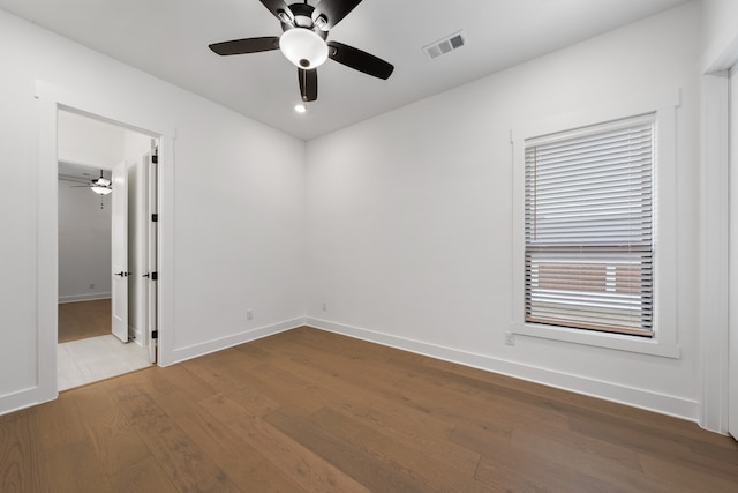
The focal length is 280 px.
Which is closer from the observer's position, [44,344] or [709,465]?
[709,465]

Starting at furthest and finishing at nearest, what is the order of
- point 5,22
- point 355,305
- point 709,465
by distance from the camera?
point 355,305 → point 5,22 → point 709,465

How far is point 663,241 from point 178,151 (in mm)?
4452

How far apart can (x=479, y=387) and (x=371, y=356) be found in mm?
1186

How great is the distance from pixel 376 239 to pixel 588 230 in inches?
86.3

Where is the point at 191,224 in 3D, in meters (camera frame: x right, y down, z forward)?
(-1.99, -0.25, 3.13)

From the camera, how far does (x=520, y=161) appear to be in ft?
8.56

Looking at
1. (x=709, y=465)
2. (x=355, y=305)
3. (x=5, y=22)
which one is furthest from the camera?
(x=355, y=305)

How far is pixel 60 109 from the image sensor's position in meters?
2.33

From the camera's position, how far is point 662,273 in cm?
205

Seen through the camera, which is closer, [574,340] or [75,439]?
[75,439]

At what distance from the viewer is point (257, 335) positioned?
3738mm

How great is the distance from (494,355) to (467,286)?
0.70m

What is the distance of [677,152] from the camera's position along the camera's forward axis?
78.7 inches

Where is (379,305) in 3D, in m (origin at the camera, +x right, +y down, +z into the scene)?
(0.14, 0.77, 3.62)

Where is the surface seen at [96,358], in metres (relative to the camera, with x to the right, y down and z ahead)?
(-3.01, 1.24, 3.07)

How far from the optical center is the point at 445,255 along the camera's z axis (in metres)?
3.07

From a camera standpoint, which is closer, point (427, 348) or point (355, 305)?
point (427, 348)

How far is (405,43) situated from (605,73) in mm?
1652

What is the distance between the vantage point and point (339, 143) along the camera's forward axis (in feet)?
13.3

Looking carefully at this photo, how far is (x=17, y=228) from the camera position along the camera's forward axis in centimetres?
212

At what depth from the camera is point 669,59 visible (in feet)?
6.72

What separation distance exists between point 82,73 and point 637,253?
4.85 m
